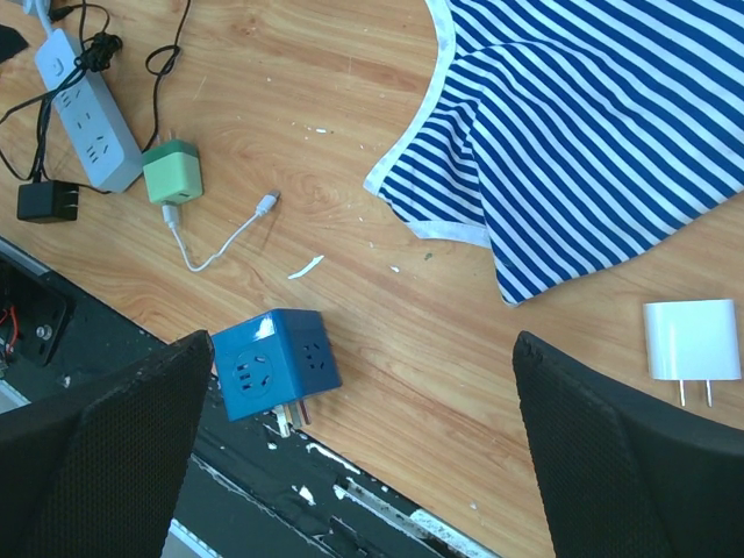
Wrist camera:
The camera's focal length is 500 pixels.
Query: Let me know the depth of the striped cloth.
Result: 29.3 cm
Query: From end to end, how long is the black plug located at (45, 198)?
Result: 5.4 cm
Query: From this vantage point, how far off is the black plug located at (45, 198)?
Result: 45.8 cm
